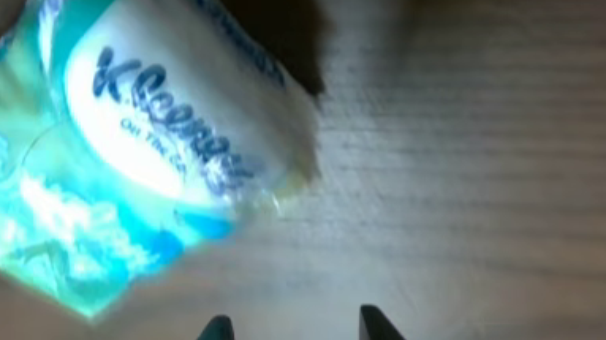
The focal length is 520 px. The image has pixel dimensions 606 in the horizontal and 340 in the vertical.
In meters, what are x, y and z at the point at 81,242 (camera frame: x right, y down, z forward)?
(-0.040, 0.013, 0.091)

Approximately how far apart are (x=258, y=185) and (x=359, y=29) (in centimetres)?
3.8

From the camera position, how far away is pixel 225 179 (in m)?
0.08

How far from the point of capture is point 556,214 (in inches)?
4.77

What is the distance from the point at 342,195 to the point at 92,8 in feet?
0.24

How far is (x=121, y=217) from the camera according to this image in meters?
0.09

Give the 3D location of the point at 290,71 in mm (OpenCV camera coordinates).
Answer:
(-3, -20, 105)

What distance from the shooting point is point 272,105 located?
87 millimetres

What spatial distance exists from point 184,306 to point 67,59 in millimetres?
103

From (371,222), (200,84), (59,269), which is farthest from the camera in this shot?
(371,222)

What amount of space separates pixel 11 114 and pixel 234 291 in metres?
0.09

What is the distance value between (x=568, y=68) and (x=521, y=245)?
4.7 cm

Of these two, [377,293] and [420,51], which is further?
[377,293]

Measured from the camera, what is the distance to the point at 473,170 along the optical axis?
0.12m

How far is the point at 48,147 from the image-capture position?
8.1 cm

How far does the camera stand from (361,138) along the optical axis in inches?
4.46

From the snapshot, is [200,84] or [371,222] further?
[371,222]

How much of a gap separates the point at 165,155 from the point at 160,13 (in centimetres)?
2.1

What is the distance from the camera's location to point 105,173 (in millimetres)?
81

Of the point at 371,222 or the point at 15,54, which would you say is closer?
the point at 15,54

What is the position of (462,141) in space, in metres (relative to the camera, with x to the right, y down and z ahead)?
(0.034, -0.006, 0.112)

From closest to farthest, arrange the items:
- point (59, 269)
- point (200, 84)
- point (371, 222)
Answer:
point (200, 84)
point (59, 269)
point (371, 222)

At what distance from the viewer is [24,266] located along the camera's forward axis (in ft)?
0.31
